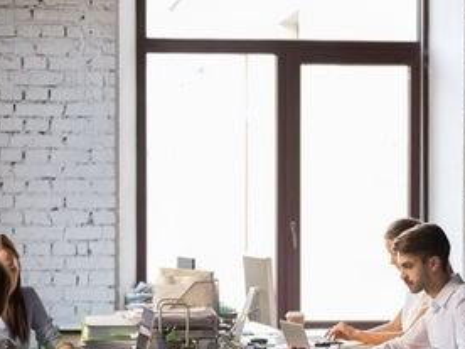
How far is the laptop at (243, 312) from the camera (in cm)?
620.7
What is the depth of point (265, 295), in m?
7.004
